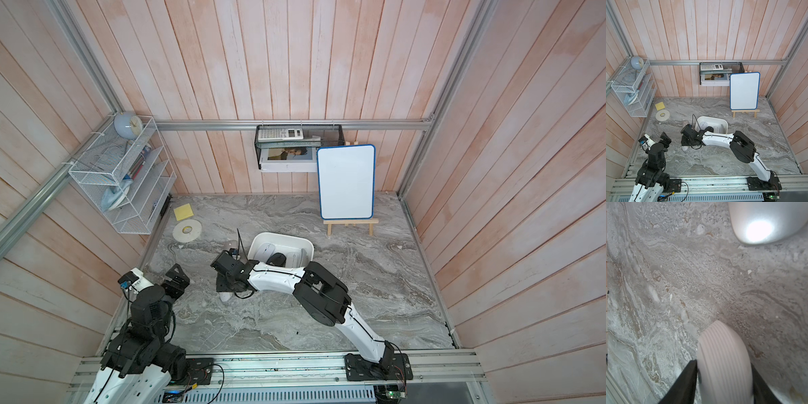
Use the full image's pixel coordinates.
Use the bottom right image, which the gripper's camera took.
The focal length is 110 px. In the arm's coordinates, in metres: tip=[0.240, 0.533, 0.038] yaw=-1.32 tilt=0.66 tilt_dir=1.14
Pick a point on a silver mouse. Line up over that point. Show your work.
Silver mouse: at (771, 221)
Going straight down, the gripper lands at: (721, 365)
Gap right in the picture ≈ 0.036 m
Gap up in the picture ≈ 0.102 m
Picture right, in the arm's axes = (cos(yaw), sin(yaw)) = (cos(-1.32), sin(-1.32)) = (0.248, -0.969)
Picture up, in the arm's axes = (-sin(yaw), cos(yaw)) = (0.969, 0.248)
Move = gap right × picture right + gap up × picture up = 0.036 × (0.248, -0.969) + 0.102 × (0.969, 0.248) = (0.108, -0.010) m
Goal = tip + move = (0.240, 0.533) + (0.108, -0.010) = (0.348, 0.523) m
Distance to move = √(0.108² + (-0.010)²) = 0.108 m
Lined up to begin with (within 0.02 m)? 0.108 ≥ 0.02, so no
